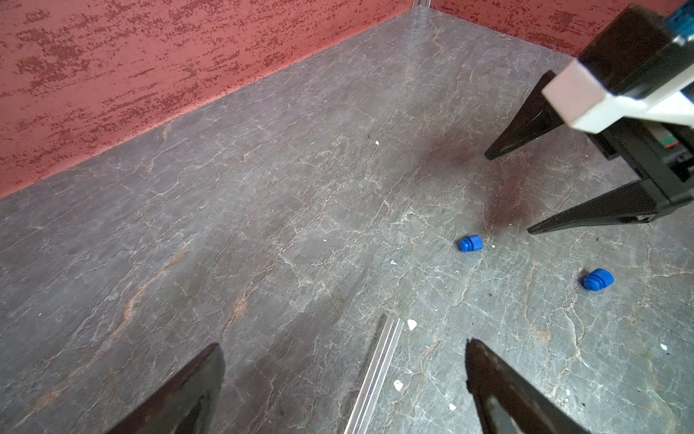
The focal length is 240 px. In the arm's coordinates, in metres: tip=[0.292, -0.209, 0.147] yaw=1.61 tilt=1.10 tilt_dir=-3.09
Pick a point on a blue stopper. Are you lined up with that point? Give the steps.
Blue stopper: at (601, 277)
Going straight down, the gripper lands at: (352, 383)
Offset right in the image ≈ 0.240 m
Offset up in the image ≈ 0.076 m
Image right, in the arm's axes = (cos(yaw), sin(yaw)) = (cos(1.61), sin(1.61)) = (-0.039, 0.999)
Image up, in the arm's axes = (-sin(yaw), cos(yaw)) = (-0.999, -0.039)
Move = offset right * image right + offset up * image up = 0.240 * (-0.039, 0.999) + 0.076 * (-0.999, -0.039) = (-0.085, 0.237) m
New position = tip + move = (0.292, -0.209) + (-0.085, 0.237) = (0.207, 0.028) m
Distance to move = sqrt((-0.085)^2 + 0.237^2) = 0.252 m
Lined up (within 0.02 m)? 0.252 >= 0.02, so no
